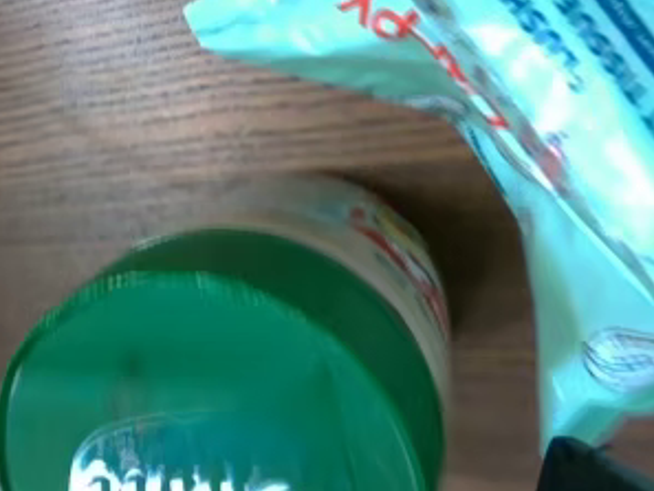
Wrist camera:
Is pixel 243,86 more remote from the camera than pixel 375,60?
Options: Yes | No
Yes
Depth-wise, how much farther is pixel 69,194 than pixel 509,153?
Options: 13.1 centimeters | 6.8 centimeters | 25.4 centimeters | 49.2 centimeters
6.8 centimeters
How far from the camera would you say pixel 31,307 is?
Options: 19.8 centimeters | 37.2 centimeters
19.8 centimeters
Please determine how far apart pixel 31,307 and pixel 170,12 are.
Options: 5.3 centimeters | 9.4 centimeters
9.4 centimeters
